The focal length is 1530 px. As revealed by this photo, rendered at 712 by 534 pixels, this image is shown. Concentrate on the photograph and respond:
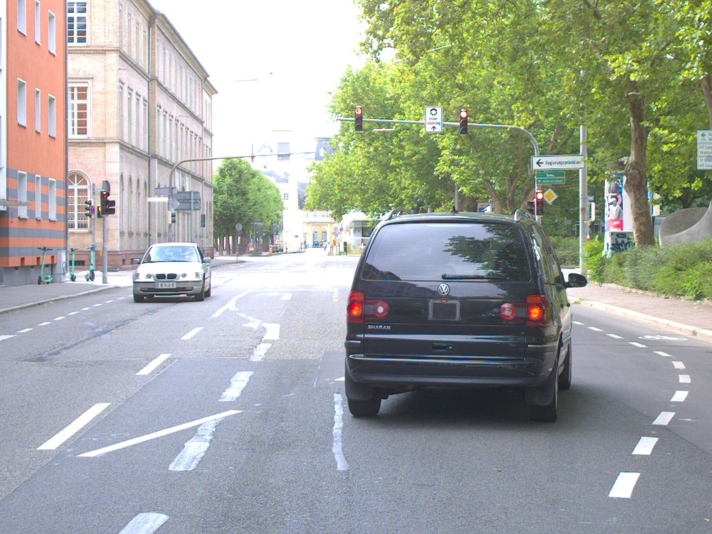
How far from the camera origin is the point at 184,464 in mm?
10328

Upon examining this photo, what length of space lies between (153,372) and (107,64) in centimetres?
5487

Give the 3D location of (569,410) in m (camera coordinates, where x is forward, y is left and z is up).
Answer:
(12.62, -1.76, -1.17)

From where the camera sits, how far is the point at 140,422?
42.0ft

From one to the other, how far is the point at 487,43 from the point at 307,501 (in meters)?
39.8

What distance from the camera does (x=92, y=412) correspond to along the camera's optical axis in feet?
43.9

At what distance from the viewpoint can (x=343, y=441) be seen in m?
11.6

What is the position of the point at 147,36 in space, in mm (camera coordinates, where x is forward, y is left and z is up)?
(75861, 10314, 11315)

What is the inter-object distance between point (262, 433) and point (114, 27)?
199ft

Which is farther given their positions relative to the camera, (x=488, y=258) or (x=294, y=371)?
(x=294, y=371)

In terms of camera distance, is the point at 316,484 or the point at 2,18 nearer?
the point at 316,484

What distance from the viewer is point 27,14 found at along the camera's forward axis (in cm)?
4461

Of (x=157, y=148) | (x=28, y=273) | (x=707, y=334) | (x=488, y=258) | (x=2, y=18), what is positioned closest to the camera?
(x=488, y=258)

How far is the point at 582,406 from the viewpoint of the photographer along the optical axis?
46.5ft

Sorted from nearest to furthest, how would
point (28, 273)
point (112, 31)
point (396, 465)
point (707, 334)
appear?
point (396, 465) → point (707, 334) → point (28, 273) → point (112, 31)

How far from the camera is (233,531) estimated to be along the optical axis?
8.09 meters

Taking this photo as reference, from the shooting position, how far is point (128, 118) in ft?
231

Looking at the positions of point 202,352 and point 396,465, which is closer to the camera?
point 396,465

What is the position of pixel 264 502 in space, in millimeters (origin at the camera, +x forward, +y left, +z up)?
(8887, 527, -1356)

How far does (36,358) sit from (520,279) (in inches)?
395

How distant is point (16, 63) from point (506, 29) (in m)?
15.7

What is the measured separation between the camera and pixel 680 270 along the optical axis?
118ft

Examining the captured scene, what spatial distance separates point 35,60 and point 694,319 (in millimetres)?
24748
